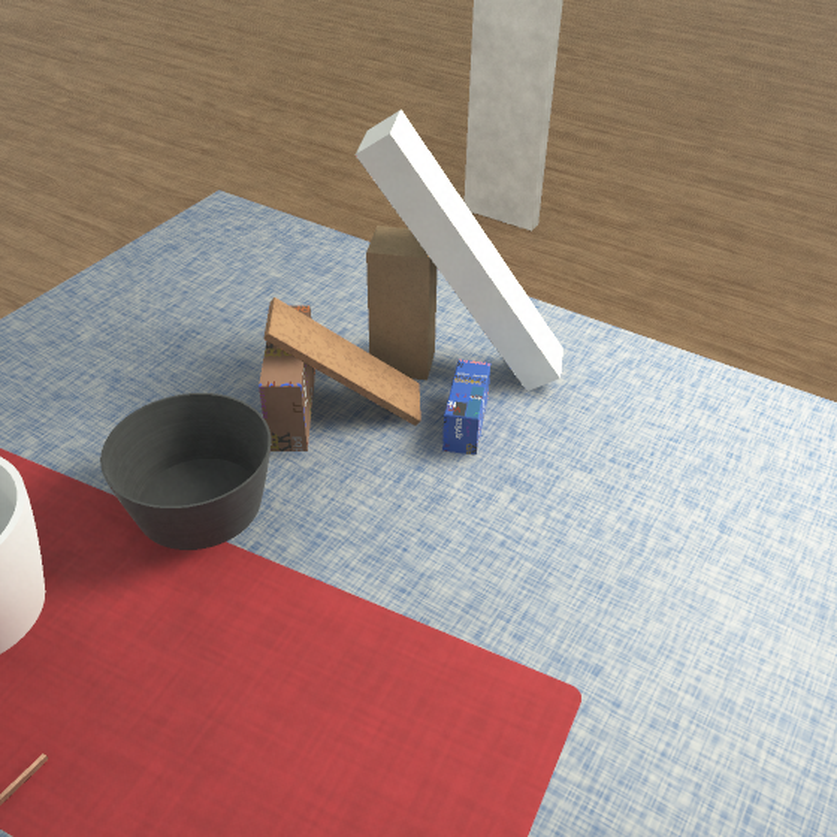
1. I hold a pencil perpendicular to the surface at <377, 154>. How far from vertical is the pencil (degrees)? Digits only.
90
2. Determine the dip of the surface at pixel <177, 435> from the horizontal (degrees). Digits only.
77
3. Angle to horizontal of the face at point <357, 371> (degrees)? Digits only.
38
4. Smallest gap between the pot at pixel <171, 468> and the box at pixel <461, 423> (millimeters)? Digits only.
134
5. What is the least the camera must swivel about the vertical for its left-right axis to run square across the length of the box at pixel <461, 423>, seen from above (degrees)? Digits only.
10
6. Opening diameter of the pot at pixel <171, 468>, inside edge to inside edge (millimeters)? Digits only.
114
